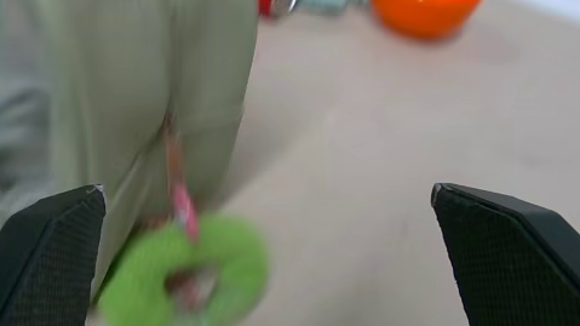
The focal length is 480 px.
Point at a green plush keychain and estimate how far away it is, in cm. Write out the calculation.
Position in the image: (189, 278)
Edge pixels: (145, 231), (267, 278)
Apparent size = √((267 - 145)² + (278 - 231)²) = 131 px
Actual size ≈ 6.3 cm
Distance from the camera = focal length × actual size / apparent size = 480 × 6.3 / 131 = 23.1 cm
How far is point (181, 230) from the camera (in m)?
0.226
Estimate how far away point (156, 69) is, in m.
0.170
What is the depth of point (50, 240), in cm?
7.3
